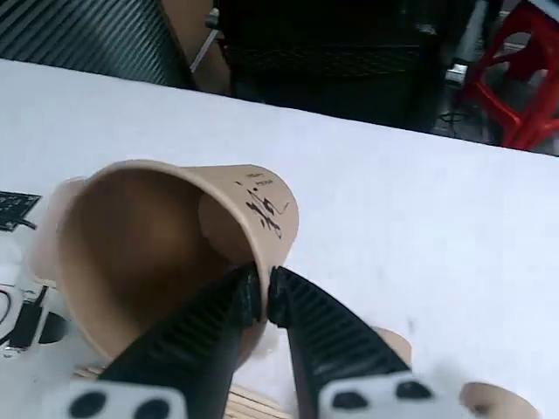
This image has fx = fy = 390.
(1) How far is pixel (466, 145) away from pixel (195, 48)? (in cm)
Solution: 120.8 cm.
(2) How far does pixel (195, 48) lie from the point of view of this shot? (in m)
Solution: 1.411 m.
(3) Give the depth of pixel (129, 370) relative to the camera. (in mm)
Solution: 84 mm.
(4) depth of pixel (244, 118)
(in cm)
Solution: 49.2 cm.
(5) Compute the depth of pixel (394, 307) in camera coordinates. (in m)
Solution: 0.362 m.
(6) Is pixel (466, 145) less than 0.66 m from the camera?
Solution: Yes.
